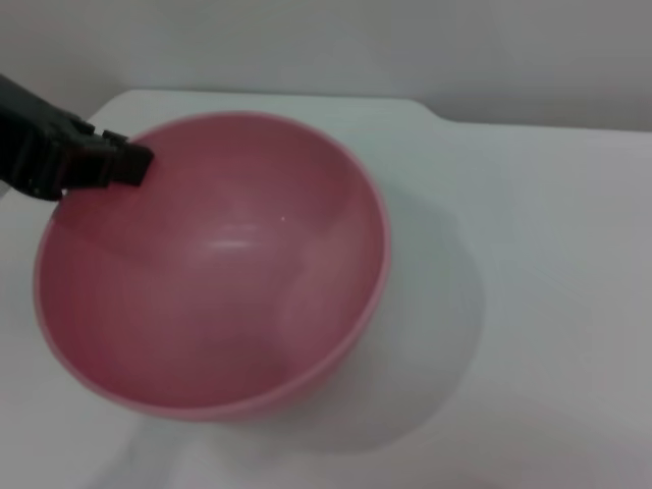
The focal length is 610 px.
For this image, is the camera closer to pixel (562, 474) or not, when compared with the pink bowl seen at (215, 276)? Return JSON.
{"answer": true}
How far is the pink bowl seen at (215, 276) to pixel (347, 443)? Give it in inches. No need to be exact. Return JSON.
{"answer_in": 5}
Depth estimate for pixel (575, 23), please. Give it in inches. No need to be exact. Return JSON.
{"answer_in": 14}
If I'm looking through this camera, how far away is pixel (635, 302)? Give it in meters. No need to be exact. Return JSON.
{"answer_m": 0.29}
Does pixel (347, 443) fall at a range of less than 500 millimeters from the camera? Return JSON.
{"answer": true}
